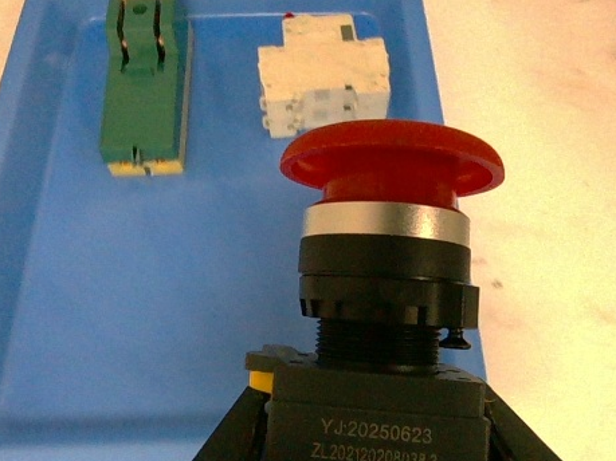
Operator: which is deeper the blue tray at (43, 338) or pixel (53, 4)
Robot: Pixel (53, 4)
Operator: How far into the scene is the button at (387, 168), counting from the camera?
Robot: 8 cm
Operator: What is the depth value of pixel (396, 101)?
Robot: 34 cm
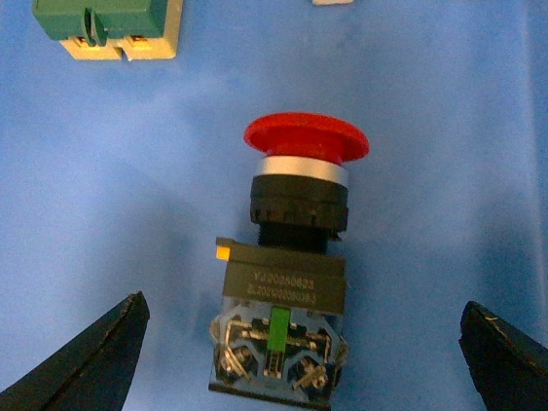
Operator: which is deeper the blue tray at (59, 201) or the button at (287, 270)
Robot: The blue tray
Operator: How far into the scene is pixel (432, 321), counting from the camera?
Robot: 13 cm
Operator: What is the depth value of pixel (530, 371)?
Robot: 8 cm
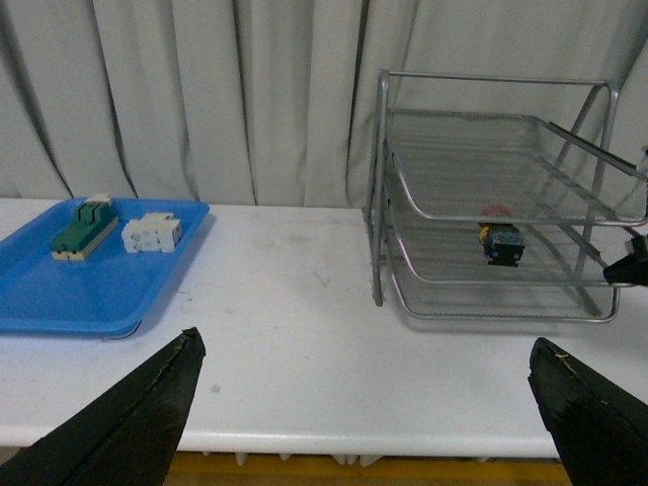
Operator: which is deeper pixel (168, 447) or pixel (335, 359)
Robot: Pixel (335, 359)
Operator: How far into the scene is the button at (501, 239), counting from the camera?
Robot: 49 cm
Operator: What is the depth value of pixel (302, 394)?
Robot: 40 cm
